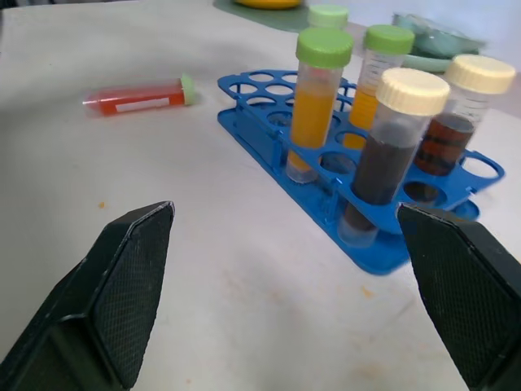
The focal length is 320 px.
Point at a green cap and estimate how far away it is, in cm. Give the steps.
Pixel: (322, 48)
Endpoints: (297, 44), (351, 51)
Size in pixels = √((351 − 297)² + (51 − 44)²) = 54 px
True size ≈ 3.3 cm
Distance = focal length × true size ÷ size in pixels = 320 × 3.3 ÷ 54 = 19.6 cm
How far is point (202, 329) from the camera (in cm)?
18.0
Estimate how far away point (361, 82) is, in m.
0.249
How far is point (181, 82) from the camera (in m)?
0.364
